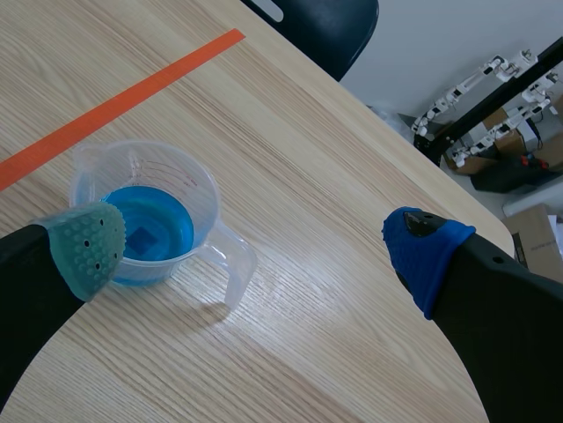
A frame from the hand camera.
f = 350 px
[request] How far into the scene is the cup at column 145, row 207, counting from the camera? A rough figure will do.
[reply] roughly 0.28 metres
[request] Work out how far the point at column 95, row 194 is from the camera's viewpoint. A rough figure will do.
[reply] roughly 0.24 metres
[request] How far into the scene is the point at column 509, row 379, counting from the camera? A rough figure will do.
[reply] roughly 0.08 metres
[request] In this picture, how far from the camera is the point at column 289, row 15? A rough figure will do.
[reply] roughly 0.61 metres
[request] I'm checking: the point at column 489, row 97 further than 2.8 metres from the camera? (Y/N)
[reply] N
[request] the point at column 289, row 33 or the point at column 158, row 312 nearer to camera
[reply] the point at column 158, row 312
